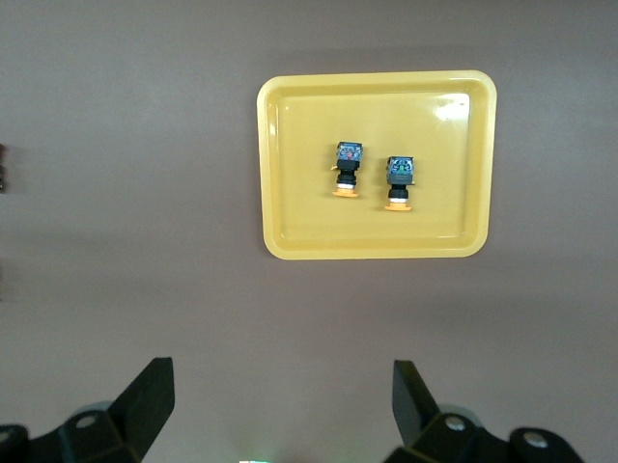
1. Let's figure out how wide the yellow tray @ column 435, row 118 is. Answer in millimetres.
330 mm
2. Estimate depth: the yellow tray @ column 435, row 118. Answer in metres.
0.546 m
